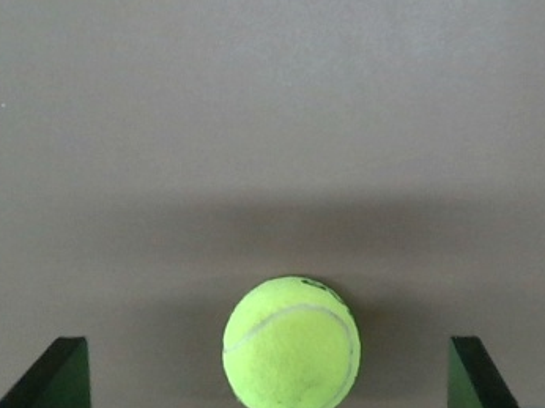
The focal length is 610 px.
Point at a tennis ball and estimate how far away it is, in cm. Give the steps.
Location: (292, 348)
Opposite edges: (222, 350), (361, 350)
Apparent size = 361 − 222 = 139 px
Physical size ≈ 6.5 cm
Depth = focal length × physical size ÷ apparent size = 610 × 6.5 ÷ 139 = 28.5 cm
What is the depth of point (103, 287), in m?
0.326
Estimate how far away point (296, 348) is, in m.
0.273
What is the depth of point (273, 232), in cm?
32.1
